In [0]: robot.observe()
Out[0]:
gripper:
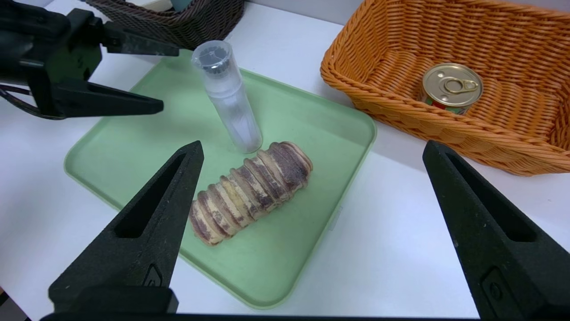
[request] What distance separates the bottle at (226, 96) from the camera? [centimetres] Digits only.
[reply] 28.9
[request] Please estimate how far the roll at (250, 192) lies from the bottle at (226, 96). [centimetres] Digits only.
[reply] 10.3
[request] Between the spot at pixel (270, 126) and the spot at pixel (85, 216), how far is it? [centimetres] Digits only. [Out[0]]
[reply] 27.3
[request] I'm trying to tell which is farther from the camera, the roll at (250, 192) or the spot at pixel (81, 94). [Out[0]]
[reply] roll at (250, 192)
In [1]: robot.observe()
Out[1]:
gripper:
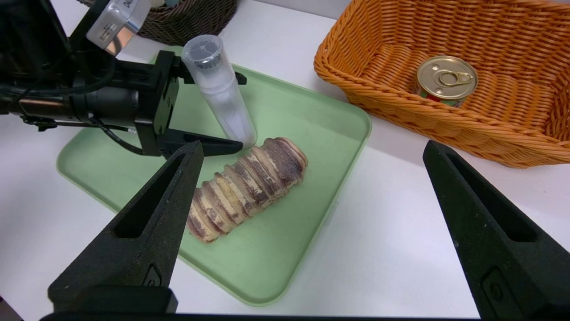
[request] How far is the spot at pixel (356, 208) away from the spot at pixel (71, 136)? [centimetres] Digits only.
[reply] 43.6
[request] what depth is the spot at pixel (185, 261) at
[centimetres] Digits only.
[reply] 31.6
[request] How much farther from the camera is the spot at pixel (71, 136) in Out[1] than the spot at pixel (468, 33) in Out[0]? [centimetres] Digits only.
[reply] 7.5
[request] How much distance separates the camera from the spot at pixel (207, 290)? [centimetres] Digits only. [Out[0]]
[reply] 31.2
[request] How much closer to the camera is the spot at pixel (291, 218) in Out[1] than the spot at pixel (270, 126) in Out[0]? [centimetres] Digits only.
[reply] 7.4
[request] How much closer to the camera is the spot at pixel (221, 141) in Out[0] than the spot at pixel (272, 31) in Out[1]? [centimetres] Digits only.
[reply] 9.3
